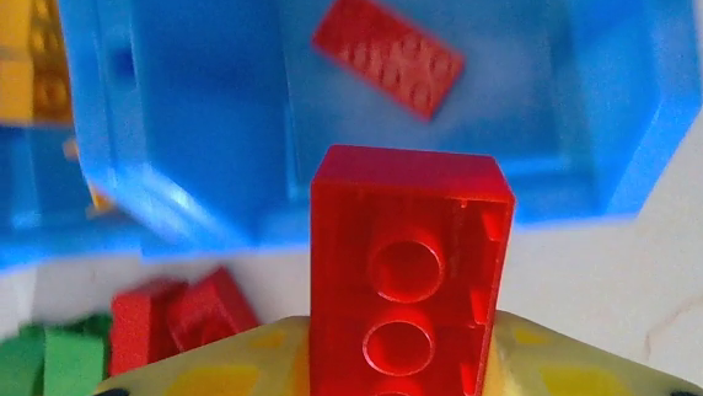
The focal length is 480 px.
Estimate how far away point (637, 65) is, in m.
0.128
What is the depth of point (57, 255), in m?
0.205
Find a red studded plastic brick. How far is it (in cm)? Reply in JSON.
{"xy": [408, 278], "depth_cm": 7.9}
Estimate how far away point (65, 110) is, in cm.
24.1
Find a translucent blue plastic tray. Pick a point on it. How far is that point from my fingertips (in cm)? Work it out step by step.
Where the fingertips would meet: pixel (397, 338), depth ~ 9.4 cm
Translucent blue plastic tray: pixel (615, 55), depth ~ 14.4 cm
Forward = object depth - fingertip depth = 14.4 - 9.4 = 5.0 cm
Right of the fingertips ~ 6.6 cm
Down from the fingertips ~ -6.6 cm
Straight-line distance = sqrt(forward**2 + right**2 + down**2) = sqrt(5.0**2 + 6.6**2 + (-6.6)**2) = 10.6 cm
